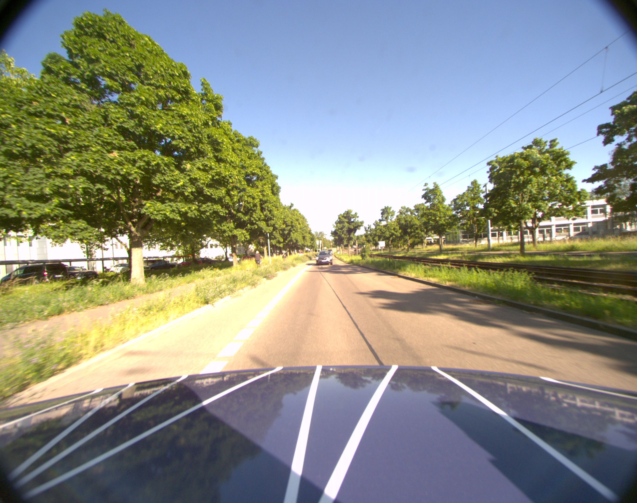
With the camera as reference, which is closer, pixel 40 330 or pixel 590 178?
pixel 40 330

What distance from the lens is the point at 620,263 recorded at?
10.9 metres

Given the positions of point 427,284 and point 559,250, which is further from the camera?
point 559,250

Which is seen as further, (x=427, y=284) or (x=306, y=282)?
(x=306, y=282)

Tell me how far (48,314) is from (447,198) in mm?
33811

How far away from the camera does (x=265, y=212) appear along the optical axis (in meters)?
24.0

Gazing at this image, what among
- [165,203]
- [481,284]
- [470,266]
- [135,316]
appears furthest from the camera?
[470,266]

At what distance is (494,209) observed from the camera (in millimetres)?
16896

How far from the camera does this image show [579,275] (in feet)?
34.4

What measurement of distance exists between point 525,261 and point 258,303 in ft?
60.5

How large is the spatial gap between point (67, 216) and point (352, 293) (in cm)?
1001

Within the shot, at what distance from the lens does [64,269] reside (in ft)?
59.5

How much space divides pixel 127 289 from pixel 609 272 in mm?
21477

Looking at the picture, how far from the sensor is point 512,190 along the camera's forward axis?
56.8 feet

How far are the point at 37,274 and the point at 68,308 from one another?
17.6m

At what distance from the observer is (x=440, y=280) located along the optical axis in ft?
30.7

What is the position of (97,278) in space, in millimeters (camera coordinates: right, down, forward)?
(-19914, 2204, 20007)

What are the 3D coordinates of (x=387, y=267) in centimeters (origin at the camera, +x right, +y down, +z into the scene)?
(435, 89, 1444)

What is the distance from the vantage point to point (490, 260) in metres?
18.0

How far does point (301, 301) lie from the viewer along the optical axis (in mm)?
7672

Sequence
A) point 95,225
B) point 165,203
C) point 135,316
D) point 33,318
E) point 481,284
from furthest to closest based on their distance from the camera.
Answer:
point 95,225 > point 165,203 > point 481,284 > point 33,318 > point 135,316

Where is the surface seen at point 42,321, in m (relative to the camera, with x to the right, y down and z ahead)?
(-7.01, 1.71, 5.66)

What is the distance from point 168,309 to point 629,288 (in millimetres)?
14713
